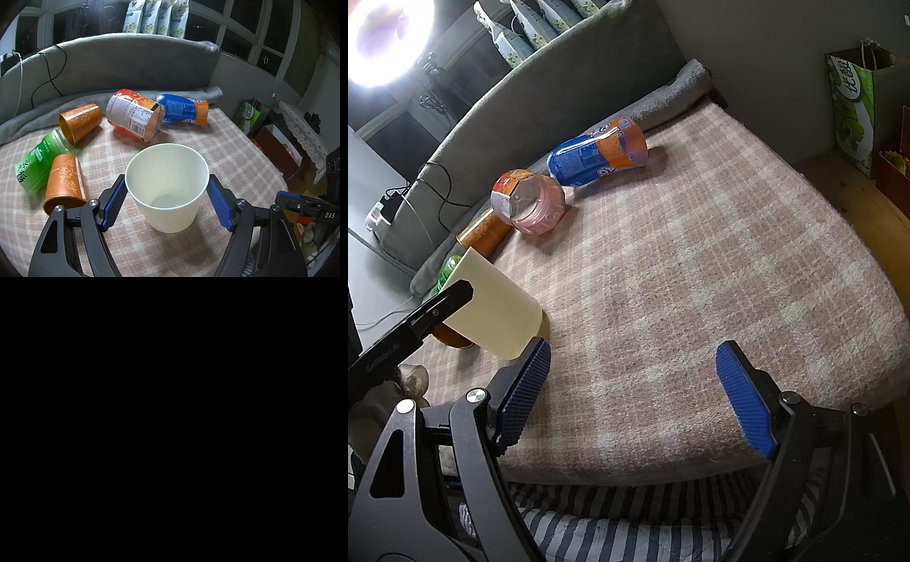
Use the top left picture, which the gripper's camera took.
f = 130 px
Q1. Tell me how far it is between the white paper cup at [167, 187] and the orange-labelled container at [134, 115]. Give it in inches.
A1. 5.0 in.

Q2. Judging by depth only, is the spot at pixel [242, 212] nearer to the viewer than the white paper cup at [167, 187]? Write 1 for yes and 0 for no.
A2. 1

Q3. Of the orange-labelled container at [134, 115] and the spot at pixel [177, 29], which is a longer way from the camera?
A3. The spot at pixel [177, 29].

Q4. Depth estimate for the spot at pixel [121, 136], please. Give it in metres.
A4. 0.261 m.

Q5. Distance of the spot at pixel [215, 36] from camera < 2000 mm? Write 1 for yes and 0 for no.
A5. 1

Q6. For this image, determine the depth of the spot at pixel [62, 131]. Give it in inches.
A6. 8.3 in.

